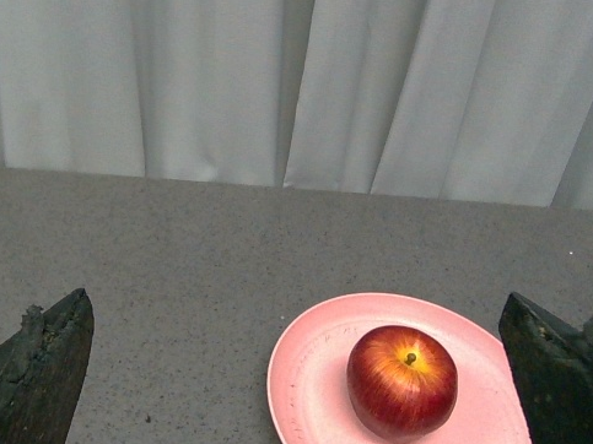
To grasp the apple, what opening width is needed?
A. 4.0 cm
B. 7.8 cm
Answer: B.
what is distance of the apple to the camera
A. 34.9 cm
B. 17.5 cm
Answer: A.
